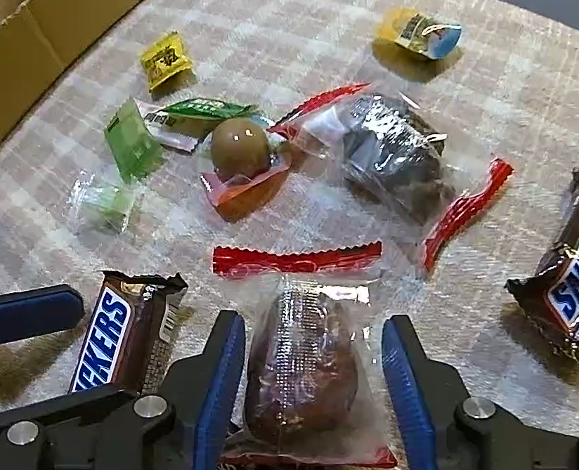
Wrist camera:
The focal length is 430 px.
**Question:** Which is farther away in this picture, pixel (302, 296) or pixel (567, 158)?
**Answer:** pixel (567, 158)

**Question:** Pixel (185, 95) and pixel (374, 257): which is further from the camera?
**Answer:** pixel (185, 95)

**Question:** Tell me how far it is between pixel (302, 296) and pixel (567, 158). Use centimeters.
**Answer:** 12.9 cm

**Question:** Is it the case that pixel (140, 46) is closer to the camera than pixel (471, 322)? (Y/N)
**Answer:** N

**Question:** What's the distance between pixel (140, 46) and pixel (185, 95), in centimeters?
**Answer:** 6.9 cm

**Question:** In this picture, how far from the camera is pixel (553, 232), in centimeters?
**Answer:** 14.4 cm

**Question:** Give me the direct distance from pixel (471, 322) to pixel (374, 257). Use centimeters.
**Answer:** 4.1 cm

